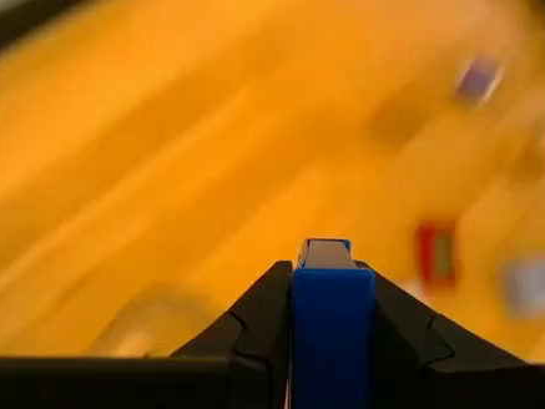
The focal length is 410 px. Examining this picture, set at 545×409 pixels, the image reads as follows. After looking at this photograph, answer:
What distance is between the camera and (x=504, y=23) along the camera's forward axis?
1.525 feet

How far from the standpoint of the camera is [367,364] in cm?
8.0

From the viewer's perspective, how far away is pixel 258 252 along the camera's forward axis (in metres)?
0.351

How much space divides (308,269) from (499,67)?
478mm

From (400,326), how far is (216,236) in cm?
28.6

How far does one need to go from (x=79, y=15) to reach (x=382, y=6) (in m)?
0.301

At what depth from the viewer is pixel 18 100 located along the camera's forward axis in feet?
1.092

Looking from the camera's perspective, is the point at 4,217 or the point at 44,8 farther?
the point at 44,8

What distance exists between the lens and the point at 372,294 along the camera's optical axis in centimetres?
8.1

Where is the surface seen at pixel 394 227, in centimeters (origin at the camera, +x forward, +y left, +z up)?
(38.3, -11.7, -2.2)

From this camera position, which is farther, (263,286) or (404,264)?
(404,264)

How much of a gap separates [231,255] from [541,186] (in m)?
0.344

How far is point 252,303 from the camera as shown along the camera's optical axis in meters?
0.078

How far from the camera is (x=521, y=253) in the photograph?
408mm

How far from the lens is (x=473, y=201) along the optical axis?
40.8 centimetres

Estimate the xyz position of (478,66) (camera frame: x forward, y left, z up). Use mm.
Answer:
(411, -212, 142)

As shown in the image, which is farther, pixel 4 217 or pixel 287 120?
pixel 287 120

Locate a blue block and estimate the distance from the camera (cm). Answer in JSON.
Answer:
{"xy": [324, 307], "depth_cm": 7.8}
